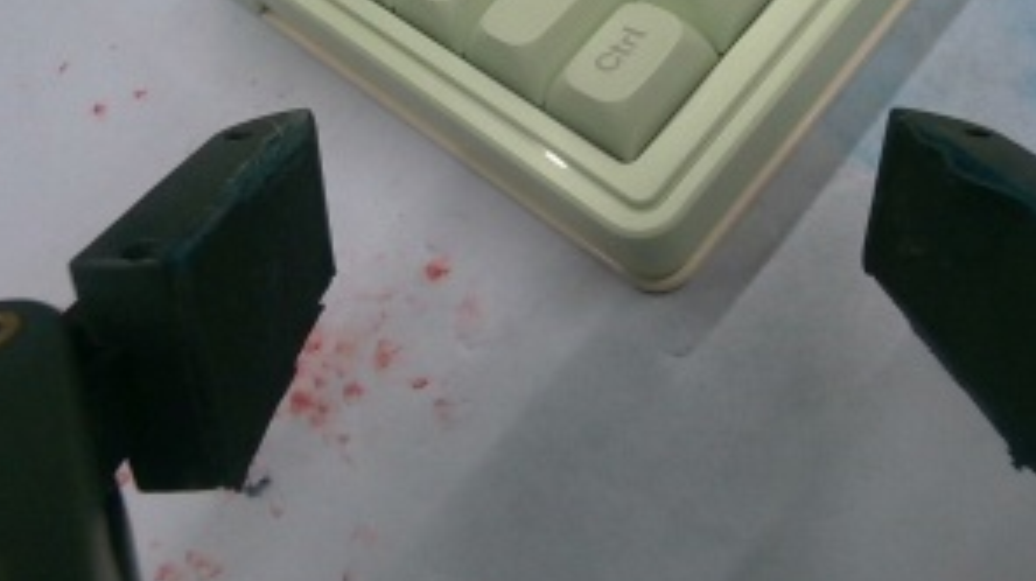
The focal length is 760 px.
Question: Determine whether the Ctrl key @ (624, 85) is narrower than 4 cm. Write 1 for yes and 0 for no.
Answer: 1

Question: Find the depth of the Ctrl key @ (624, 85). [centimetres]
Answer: 11 cm

